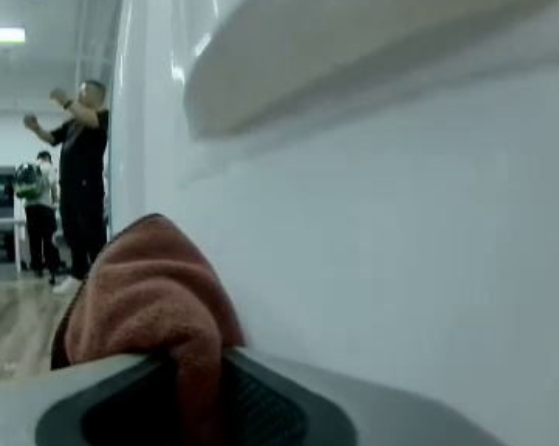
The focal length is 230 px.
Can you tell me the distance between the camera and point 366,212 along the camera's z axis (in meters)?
0.083

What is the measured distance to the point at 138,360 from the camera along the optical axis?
0.068m

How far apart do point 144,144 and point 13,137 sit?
4420mm

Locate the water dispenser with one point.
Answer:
(446, 251)

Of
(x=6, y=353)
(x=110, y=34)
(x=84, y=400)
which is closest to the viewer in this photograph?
(x=84, y=400)

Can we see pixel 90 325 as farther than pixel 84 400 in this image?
Yes

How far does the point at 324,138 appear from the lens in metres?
0.090

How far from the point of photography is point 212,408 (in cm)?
8.3

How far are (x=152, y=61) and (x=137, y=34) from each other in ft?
0.384

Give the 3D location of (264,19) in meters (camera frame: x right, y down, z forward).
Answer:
(0.000, -0.077, 0.074)

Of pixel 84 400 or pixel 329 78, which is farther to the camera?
pixel 329 78

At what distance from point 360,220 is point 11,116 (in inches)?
202.97

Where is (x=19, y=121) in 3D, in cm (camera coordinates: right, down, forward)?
(-418.5, -187.6, 215.1)

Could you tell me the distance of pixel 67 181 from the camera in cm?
116.2

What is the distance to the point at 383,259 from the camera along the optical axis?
0.080 metres

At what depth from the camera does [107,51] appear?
2365 millimetres

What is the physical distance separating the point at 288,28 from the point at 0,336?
1.271 m

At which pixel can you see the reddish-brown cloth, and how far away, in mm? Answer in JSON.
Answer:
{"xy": [152, 299], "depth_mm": 85}

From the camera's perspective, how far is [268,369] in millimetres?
81
